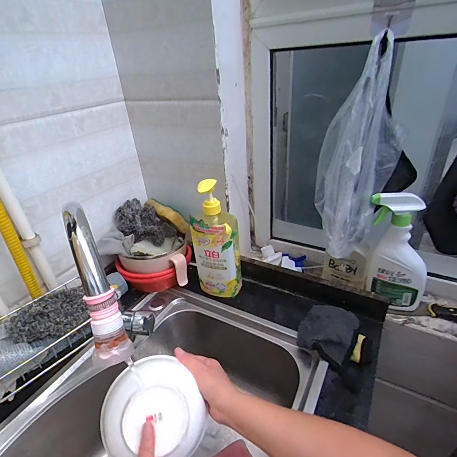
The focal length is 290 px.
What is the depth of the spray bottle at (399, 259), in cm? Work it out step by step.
Edges: (402, 192), (393, 310)
True size ≈ 22.7 cm
Size in pixels = sqrt((402 - 393)^2 + (310 - 192)^2) = 118 px
Distance from the camera = focal length * true size / size in pixels = 290 * 22.7 / 118 = 55.8 cm
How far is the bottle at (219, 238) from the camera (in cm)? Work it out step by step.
Edges: (210, 178), (219, 298)
True size ≈ 25.0 cm
Size in pixels = sqrt((219 - 210)^2 + (298 - 178)^2) = 120 px
Distance from the camera = focal length * true size / size in pixels = 290 * 25.0 / 120 = 60.4 cm
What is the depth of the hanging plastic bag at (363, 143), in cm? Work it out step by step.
Edges: (389, 30), (336, 258)
True size ≈ 42.0 cm
Size in pixels = sqrt((389 - 336)^2 + (258 - 30)^2) = 234 px
Distance from the camera = focal length * true size / size in pixels = 290 * 42.0 / 234 = 52.1 cm
